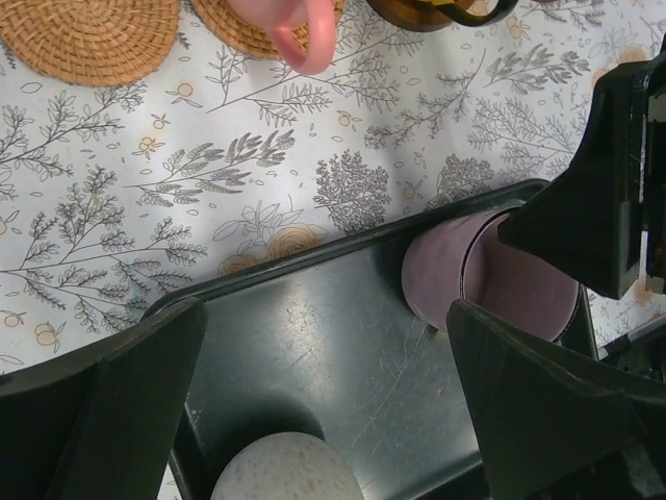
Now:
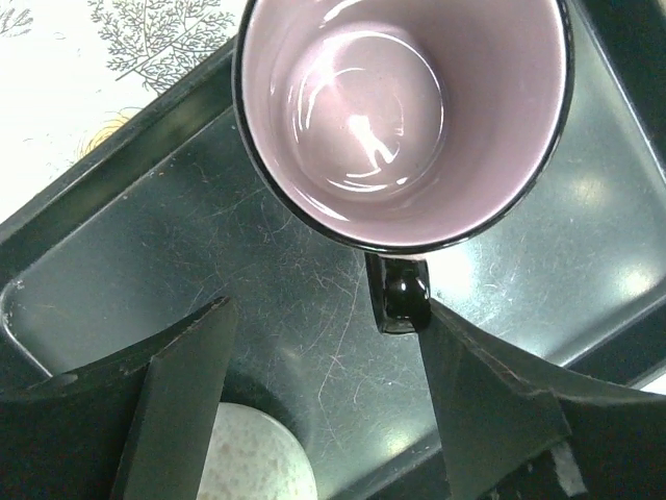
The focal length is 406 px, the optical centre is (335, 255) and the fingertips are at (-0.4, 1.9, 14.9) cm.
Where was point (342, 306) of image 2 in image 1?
[388, 384]
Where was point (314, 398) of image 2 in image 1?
[350, 444]
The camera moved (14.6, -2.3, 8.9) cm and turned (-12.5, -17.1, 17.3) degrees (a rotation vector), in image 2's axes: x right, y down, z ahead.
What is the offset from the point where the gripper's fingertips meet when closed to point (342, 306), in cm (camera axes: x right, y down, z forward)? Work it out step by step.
Match in image 1: (388, 384)
Lens distortion: small
Corrected for the turn = (388, 384) rotated by (12.5, 17.1, -17.3) degrees = (540, 259)
Disparity in x = 540 - 342 = 198 px
Pixels from centre = 540 - 335 = 205 px
Depth = (focal length * move right - pixels from centre * move ahead) / disparity = (406 * 14.6 - 205 * 8.9) / 198 = (5927.6 - 1824.5) / 198 = 4103.1 / 198 = 20.7 cm
Right of the camera = (x - centre x) * depth / focal length = (342 - 335) * 20.7 / 406 = 0.4 cm
Down from the camera = (y - centre y) * depth / focal length = (306 - 255) * 20.7 / 406 = 2.6 cm
From the fingertips = (right, down, depth) - fingertips = (0.4, 2.6, 20.7) - (-0.4, 1.9, 14.9) = (0.8, 0.7, 5.8) cm
If I closed now, would that point be between the fingertips? no
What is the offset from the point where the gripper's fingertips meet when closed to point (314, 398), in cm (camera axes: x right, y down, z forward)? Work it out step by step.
Match in image 1: (350, 444)
Lens distortion: small
Corrected for the turn = (350, 444) rotated by (12.5, 17.1, -17.3) degrees = (513, 324)
Disparity in x = 513 - 314 = 199 px
Pixels from centre = 513 - 335 = 178 px
Depth = (focal length * move right - pixels from centre * move ahead) / disparity = (406 * 14.6 - 178 * 8.9) / 199 = (5927.6 - 1584.2) / 199 = 4343.4 / 199 = 21.8 cm
Right of the camera = (x - centre x) * depth / focal length = (314 - 335) * 21.8 / 406 = -1.1 cm
Down from the camera = (y - centre y) * depth / focal length = (398 - 255) * 21.8 / 406 = 7.7 cm
From the fingertips = (right, down, depth) - fingertips = (-1.1, 7.7, 21.8) - (-0.4, 1.9, 14.9) = (-0.7, 5.8, 6.9) cm
If I closed now, would that point be between the fingertips? no
